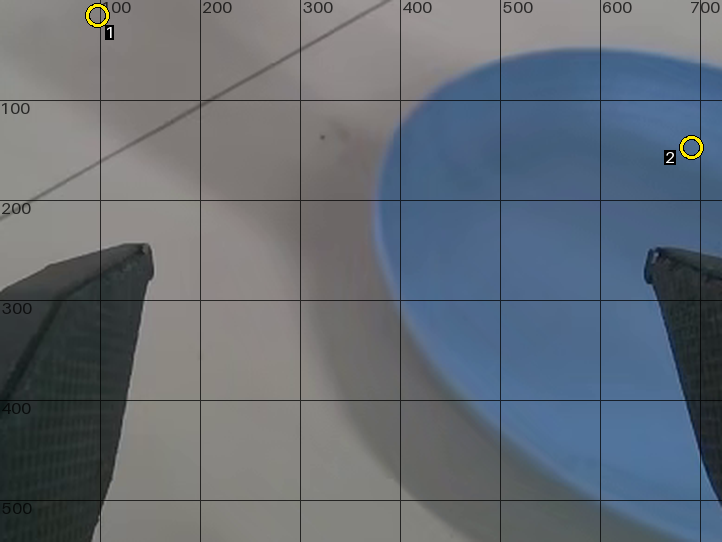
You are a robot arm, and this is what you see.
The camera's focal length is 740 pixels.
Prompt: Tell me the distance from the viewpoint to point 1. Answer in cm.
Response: 31.4

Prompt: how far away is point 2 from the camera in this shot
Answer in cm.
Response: 26.9

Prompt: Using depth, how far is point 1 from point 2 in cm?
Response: 25.2

